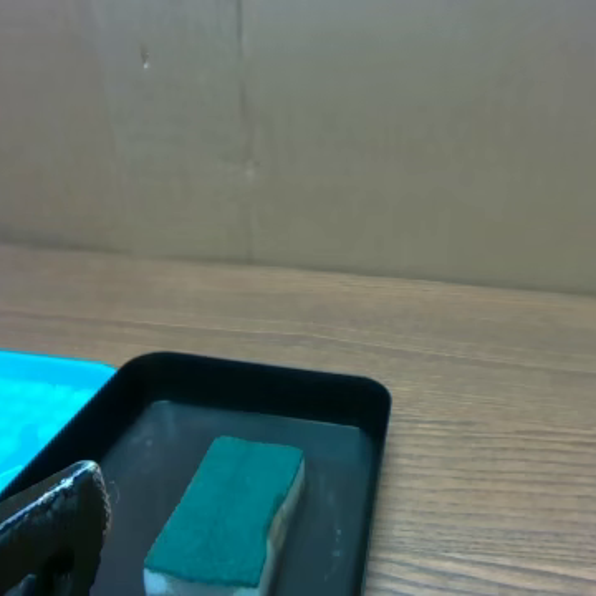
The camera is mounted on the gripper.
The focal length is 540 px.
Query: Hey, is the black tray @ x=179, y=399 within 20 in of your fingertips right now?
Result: Yes.
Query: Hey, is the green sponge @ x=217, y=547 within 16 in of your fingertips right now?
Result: Yes.
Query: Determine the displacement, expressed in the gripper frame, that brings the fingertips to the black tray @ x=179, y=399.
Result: Left: 5.3 in, down: 6.4 in and forward: 10.0 in.
